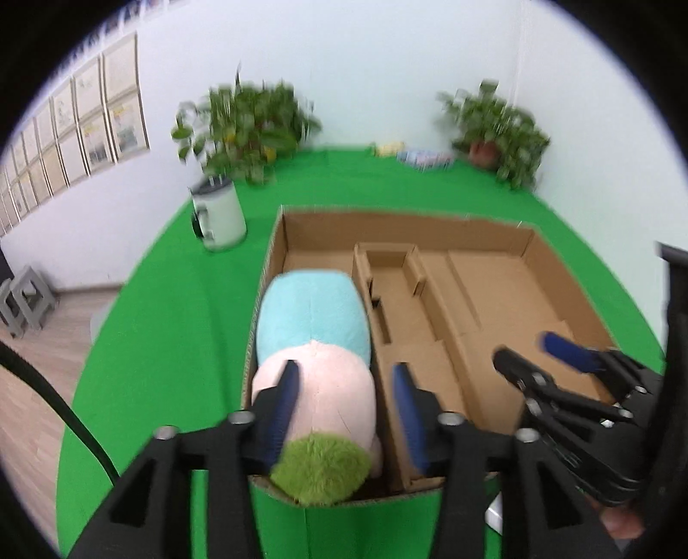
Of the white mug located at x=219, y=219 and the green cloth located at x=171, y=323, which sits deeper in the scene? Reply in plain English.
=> The farther one is the white mug.
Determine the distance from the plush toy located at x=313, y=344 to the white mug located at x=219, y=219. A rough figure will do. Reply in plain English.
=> Around 13 inches, point to point.
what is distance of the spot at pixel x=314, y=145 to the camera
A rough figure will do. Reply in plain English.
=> It's 40 inches away.
